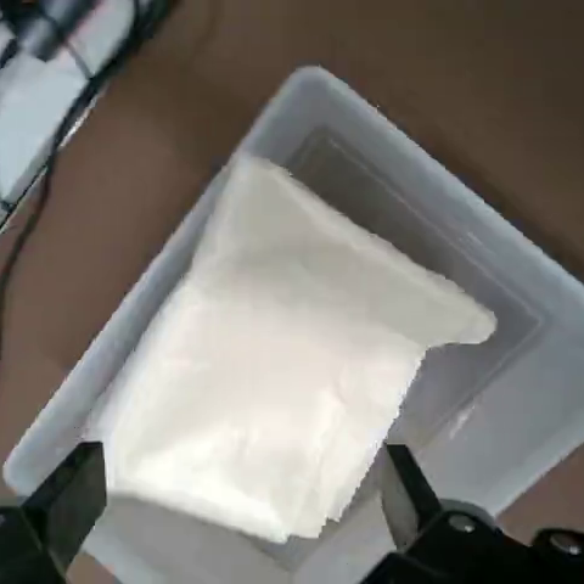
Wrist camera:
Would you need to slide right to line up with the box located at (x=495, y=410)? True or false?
true
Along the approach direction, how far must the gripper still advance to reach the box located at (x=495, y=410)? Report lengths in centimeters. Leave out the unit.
16.6
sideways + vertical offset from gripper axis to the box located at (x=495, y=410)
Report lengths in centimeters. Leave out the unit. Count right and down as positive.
[16.0, 4.7]
